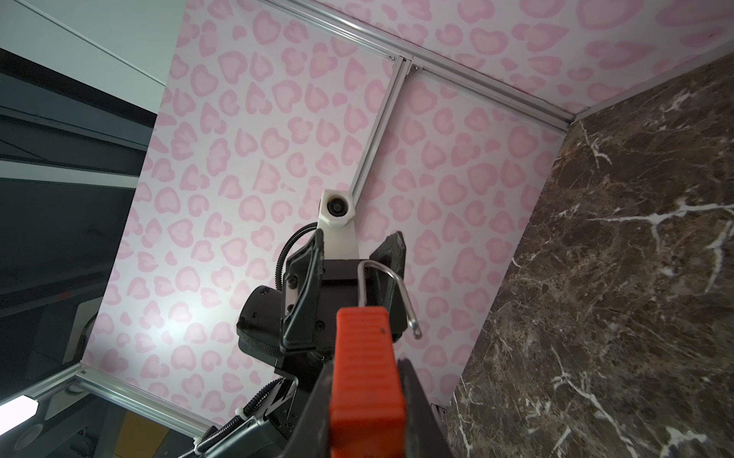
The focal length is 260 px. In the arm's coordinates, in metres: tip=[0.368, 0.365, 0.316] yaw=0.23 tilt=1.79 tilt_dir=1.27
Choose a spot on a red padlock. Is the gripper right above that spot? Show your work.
Red padlock: at (367, 357)
Where the gripper would land: right of the image
Error right in the image ≈ 0.010 m (as if seen from straight overhead; perspective puts the point's pixel left of the landing spot)
Error up in the image ≈ -0.013 m
Image right, in the arm's axes = (cos(yaw), sin(yaw)) = (cos(0.23), sin(0.23)) = (0.974, 0.228)
Image up, in the arm's axes = (-sin(yaw), cos(yaw)) = (-0.228, 0.974)
Move = error right × image right + error up × image up = 0.010 × (0.974, 0.228) + (-0.013) × (-0.228, 0.974) = (0.013, -0.010) m
Goal = tip + move = (0.368, 0.365) + (0.013, -0.010) = (0.381, 0.355) m
Length of the move = √(0.013² + (-0.010)²) = 0.016 m
Lined up (within 0.02 m)? 0.016 < 0.02, so yes
